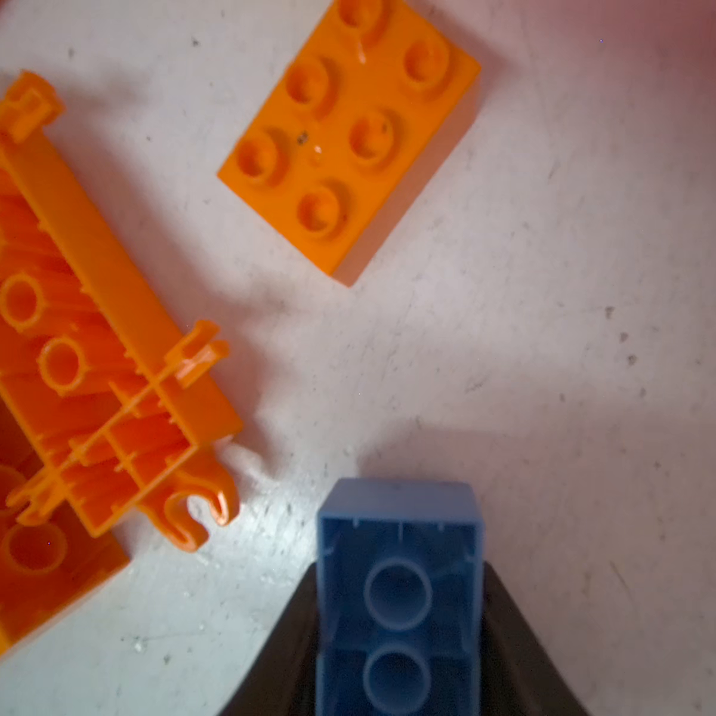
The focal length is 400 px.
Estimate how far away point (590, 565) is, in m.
0.09
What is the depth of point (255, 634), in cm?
10.6
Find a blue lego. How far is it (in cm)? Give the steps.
Pixel: (401, 530)
Opposite edges: (318, 596), (481, 598)
Apparent size = sqrt((481 - 318)**2 + (598 - 596)**2) = 163 px
Physical size ~ 3.1 cm
Distance from the camera = focal length * physical size / apparent size = 400 * 3.1 / 163 = 7.6 cm
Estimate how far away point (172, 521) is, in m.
0.09
